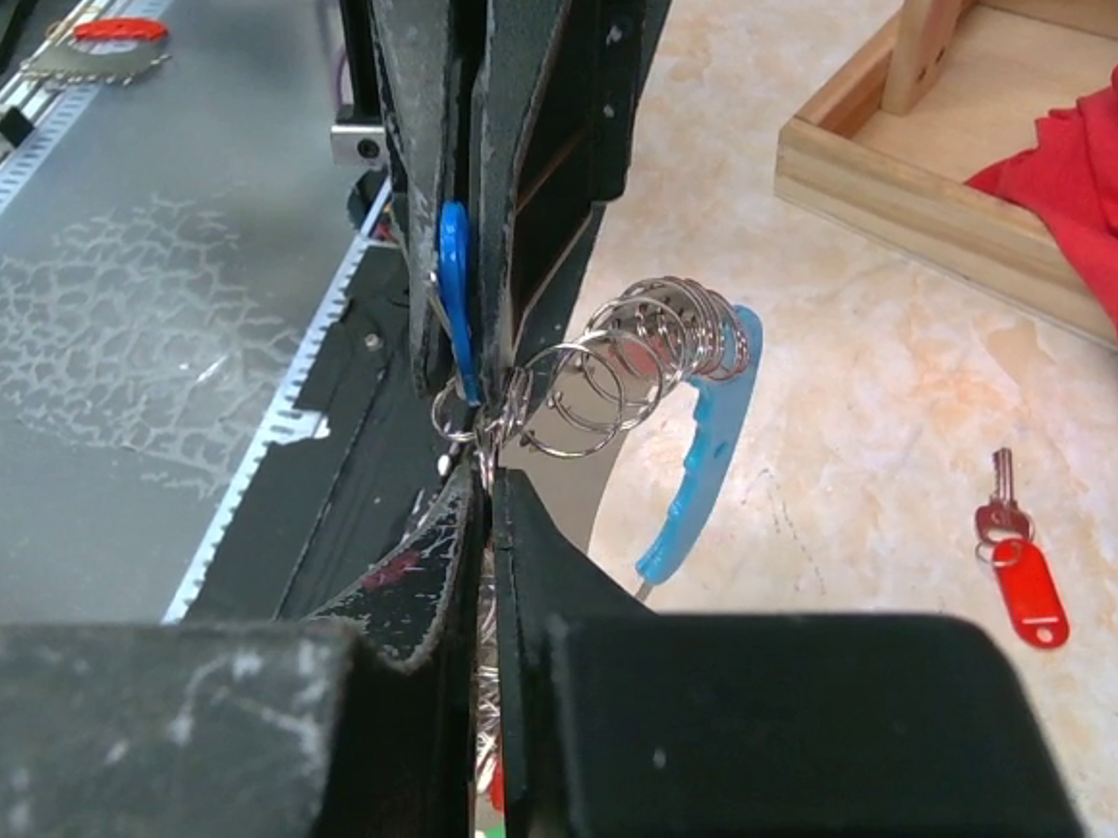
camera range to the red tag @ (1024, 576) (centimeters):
33.9
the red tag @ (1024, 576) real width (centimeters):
2.2
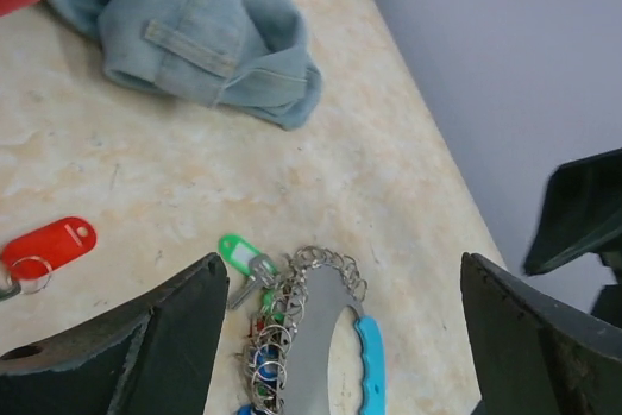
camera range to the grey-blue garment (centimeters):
29.2
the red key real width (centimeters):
2.2
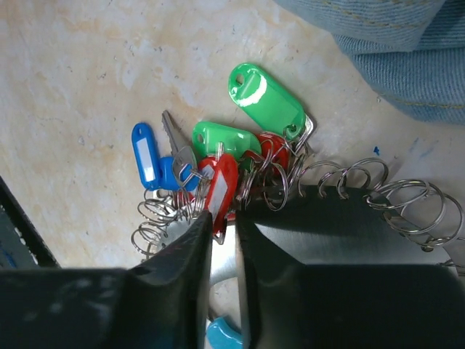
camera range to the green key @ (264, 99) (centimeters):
14.3
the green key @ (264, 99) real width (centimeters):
2.2
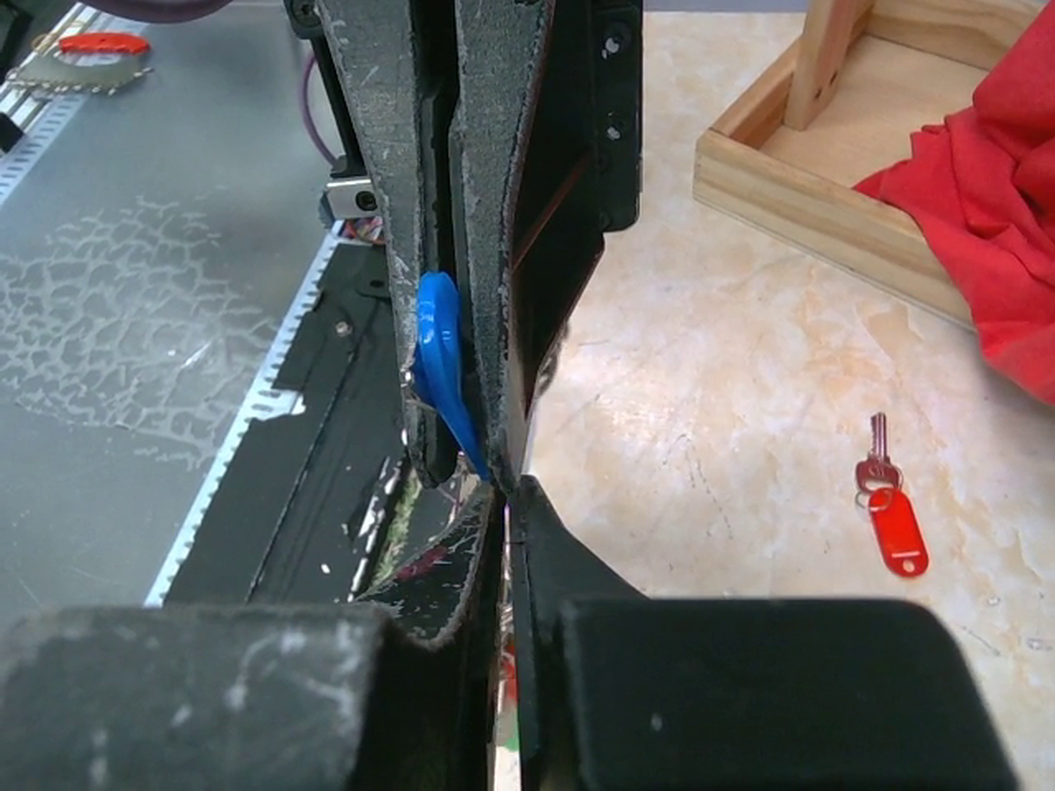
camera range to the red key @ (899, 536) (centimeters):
34.5
